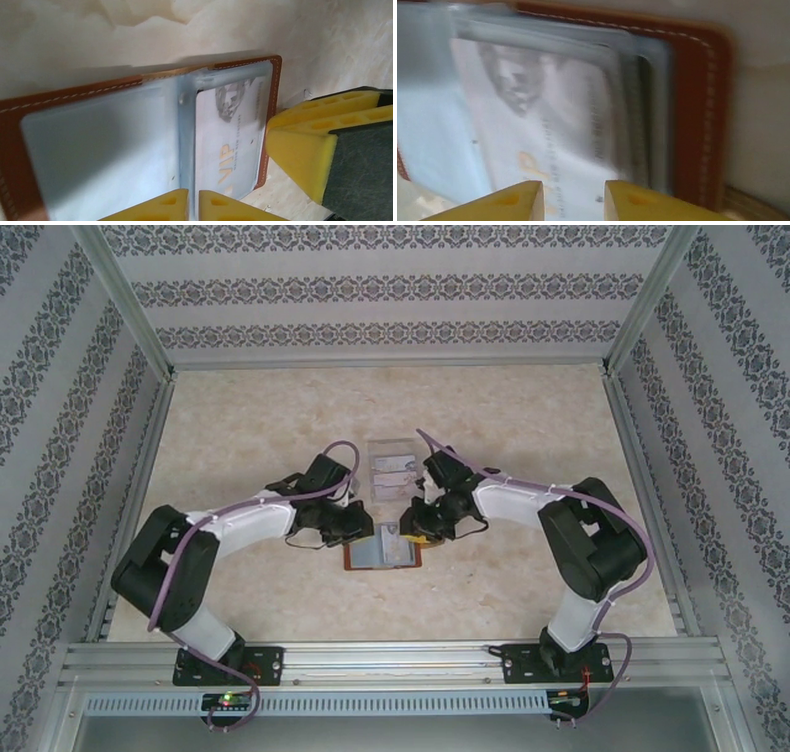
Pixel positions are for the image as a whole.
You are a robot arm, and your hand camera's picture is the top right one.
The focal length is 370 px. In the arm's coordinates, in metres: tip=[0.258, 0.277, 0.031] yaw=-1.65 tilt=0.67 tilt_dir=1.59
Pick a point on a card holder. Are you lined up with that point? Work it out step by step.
Card holder: pixel (699, 99)
Spot straight below the gripper: (594, 178)
Gap right in the picture ≈ 0.021 m
Gap up in the picture ≈ 0.030 m
Picture right, in the arm's axes = (cos(yaw), sin(yaw)) = (cos(-1.65), sin(-1.65)) = (-0.079, -0.997)
Picture up, in the arm's axes = (-sin(yaw), cos(yaw)) = (0.997, -0.079)
Move = gap right × picture right + gap up × picture up = 0.021 × (-0.079, -0.997) + 0.030 × (0.997, -0.079) = (0.028, -0.023) m
Goal = tip + move = (0.258, 0.277) + (0.028, -0.023) = (0.286, 0.254) m
Distance to move = √(0.028² + (-0.023)²) = 0.036 m
Lined up (within 0.02 m)? 0.036 ≥ 0.02, so no
